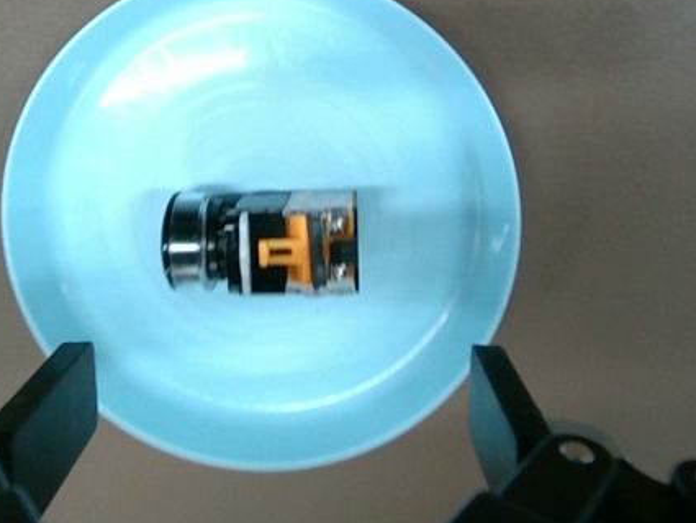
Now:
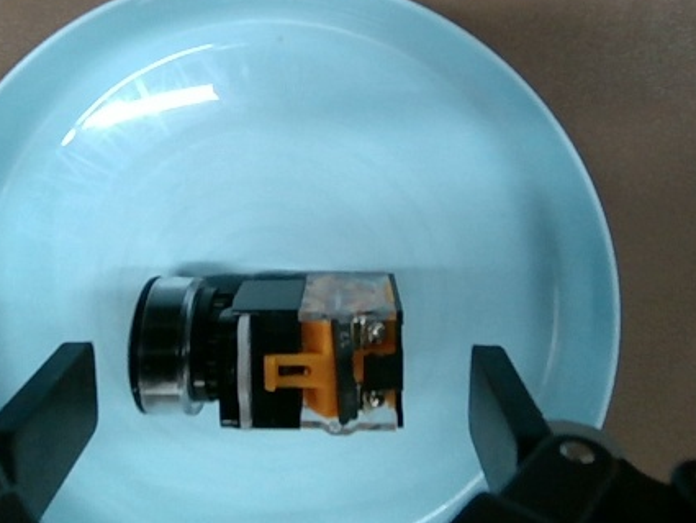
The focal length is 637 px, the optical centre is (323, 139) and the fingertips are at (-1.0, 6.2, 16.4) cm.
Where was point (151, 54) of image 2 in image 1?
[171, 28]
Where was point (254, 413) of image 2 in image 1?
[252, 283]
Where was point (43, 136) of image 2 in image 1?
[91, 91]
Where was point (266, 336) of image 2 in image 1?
[260, 229]
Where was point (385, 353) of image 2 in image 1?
[346, 239]
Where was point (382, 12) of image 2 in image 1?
out of view
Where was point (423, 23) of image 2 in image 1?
[376, 3]
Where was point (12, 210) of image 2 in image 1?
[68, 149]
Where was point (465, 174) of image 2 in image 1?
[411, 118]
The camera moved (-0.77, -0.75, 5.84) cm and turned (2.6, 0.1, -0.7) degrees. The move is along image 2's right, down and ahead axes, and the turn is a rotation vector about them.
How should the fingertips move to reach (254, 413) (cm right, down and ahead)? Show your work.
Same point in image 1: (252, 283)
Lens distortion: small
Corrected for the turn = (252, 283) rotated by (-2.6, -0.1, 0.7) degrees = (248, 313)
Shift in y = 313 − 413 = -100 px
Pixels from centre = 313 − 139 = 174 px
Depth = (focal length × move down − pixels from centre × move ahead) ÷ shift = (637 × (-0.75) − 174 × 5.84) ÷ (-100) = (-477.75 − 1016.16) ÷ (-100) = -1493.91 ÷ (-100) = 14.9 cm
Right of the camera = (x − centre x) × depth ÷ focal length = (254 − 323) × 14.9 ÷ 637 = -1.6 cm
Down from the camera = (y − centre y) × depth ÷ focal length = (413 − 139) × 14.9 ÷ 637 = 6.4 cm
From the fingertips = (right, down, depth) − fingertips = (-1.6, 6.4, 14.9) − (-1.0, 6.2, 16.4) = (-0.6, 0.2, -1.5) cm
If I closed now, would that point be between the fingertips? yes
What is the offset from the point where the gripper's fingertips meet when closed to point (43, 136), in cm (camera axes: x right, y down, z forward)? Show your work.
Same point in image 1: (91, 91)
Lens distortion: small
Corrected for the turn = (91, 91) rotated by (-2.6, -0.1, 0.7) degrees = (91, 117)
Shift in x = 91 − 43 = 48 px
Pixels from centre = 91 − 323 = -232 px
Depth = (focal length × move right − pixels from centre × move ahead) ÷ shift = (637 × (-0.77) − (-232) × 5.84) ÷ 48 = (-490.49 − (-1354.88)) ÷ 48 = 864.39 ÷ 48 = 18.0 cm
Right of the camera = (x − centre x) × depth ÷ focal length = (43 − 323) × 18.0 ÷ 637 = -7.9 cm
Down from the camera = (y − centre y) × depth ÷ focal length = (136 − 139) × 18.0 ÷ 637 = -0.1 cm
From the fingertips = (right, down, depth) − fingertips = (-7.9, -0.1, 18.0) − (-1.0, 6.2, 16.4) = (-6.9, -6.3, 1.6) cm
If I closed now, would that point be between the fingertips? no
